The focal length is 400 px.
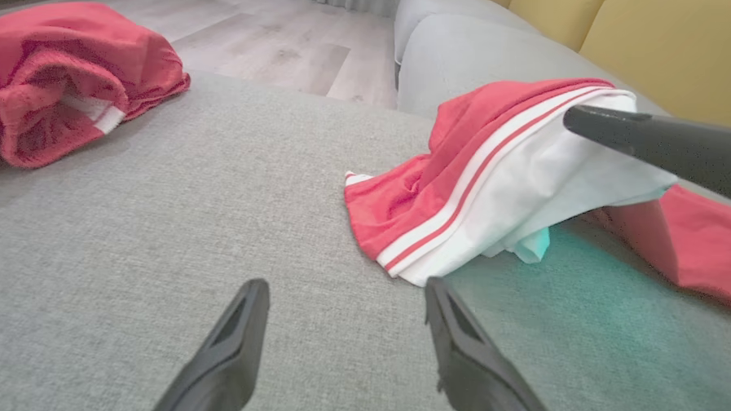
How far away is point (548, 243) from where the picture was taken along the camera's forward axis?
0.782 feet

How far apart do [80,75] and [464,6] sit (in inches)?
72.17

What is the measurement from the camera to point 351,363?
167 mm

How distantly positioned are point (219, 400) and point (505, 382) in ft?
0.172

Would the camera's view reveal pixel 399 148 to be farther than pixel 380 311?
Yes

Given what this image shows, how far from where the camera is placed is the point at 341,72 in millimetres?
1895

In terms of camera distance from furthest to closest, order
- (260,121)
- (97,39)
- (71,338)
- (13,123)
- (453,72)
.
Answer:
1. (453,72)
2. (260,121)
3. (97,39)
4. (13,123)
5. (71,338)

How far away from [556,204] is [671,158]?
0.054 m

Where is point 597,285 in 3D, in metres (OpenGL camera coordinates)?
(0.139, -0.048, -0.238)

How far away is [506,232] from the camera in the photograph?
0.205m

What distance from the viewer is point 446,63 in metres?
0.889

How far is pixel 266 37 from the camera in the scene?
84.22 inches

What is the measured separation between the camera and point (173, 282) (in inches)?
7.15

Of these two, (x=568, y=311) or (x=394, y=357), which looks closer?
(x=394, y=357)

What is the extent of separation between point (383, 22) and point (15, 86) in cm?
328.9

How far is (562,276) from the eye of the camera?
0.780ft

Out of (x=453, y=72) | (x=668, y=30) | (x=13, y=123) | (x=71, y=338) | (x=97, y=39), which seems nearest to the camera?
(x=71, y=338)

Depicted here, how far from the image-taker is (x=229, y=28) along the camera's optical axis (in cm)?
215.4

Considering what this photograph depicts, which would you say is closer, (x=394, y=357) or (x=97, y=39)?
(x=394, y=357)

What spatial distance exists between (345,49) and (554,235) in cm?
219.6

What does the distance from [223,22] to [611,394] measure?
2499 mm

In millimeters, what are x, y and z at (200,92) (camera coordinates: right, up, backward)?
(-154, 105, -379)

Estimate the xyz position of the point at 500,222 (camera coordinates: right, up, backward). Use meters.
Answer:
(0.067, -0.009, -0.202)
